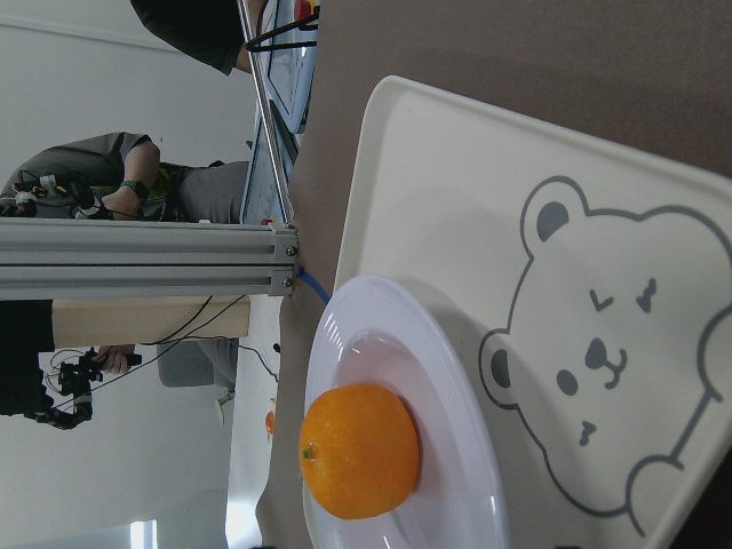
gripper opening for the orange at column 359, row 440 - 6 centimetres.
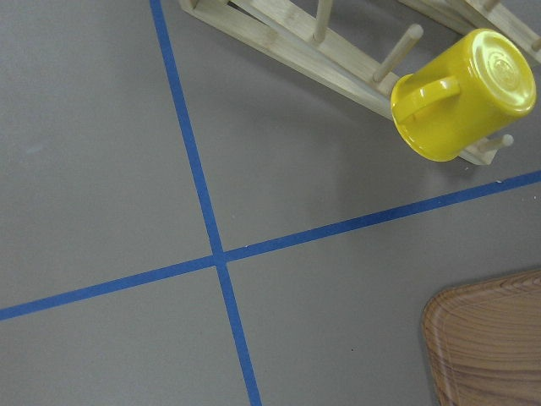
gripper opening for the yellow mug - 6 centimetres.
